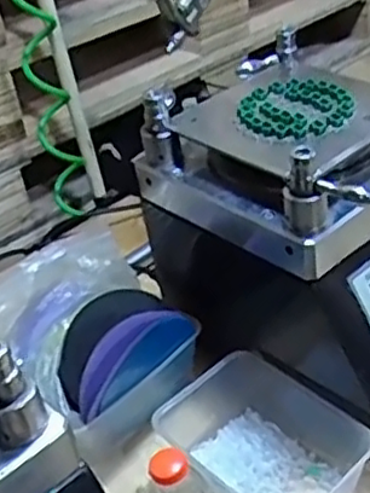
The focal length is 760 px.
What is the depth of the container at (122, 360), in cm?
72.7
